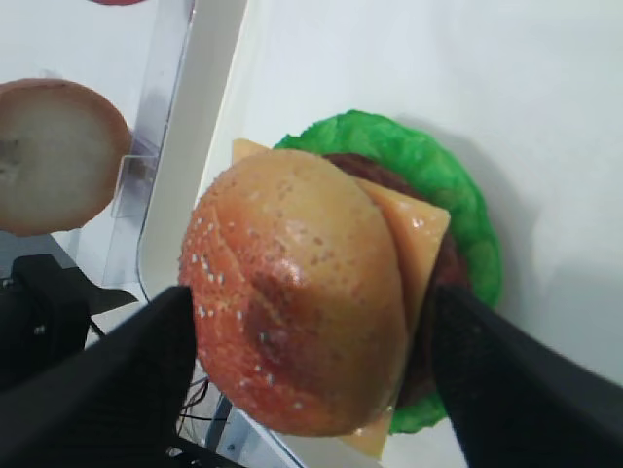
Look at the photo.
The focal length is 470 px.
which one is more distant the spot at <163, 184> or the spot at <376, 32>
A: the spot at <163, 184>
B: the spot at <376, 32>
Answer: A
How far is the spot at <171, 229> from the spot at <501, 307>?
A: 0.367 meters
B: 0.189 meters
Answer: B
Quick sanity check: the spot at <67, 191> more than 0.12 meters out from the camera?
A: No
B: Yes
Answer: B
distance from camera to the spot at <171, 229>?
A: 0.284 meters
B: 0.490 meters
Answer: A
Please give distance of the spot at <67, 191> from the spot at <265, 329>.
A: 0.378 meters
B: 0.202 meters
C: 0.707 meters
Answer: B
